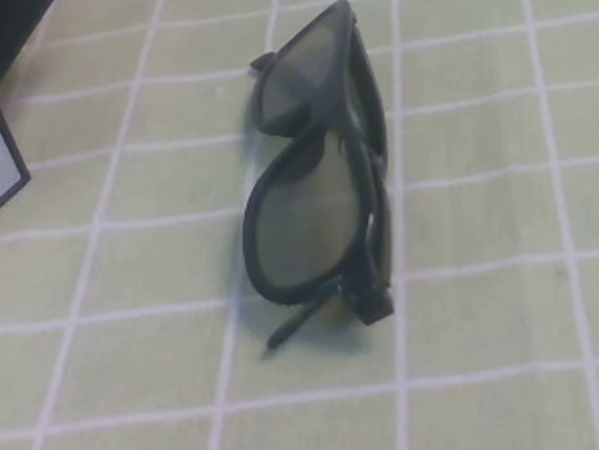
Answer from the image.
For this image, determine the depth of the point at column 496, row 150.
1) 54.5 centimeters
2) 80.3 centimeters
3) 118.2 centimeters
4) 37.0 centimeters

4

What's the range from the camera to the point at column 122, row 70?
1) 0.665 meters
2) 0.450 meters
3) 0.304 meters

2

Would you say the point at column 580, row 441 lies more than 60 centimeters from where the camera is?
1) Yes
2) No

2

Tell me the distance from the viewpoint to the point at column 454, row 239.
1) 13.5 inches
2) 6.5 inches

1

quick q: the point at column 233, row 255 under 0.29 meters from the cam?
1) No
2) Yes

1

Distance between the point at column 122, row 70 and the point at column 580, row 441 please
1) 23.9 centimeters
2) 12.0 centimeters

1

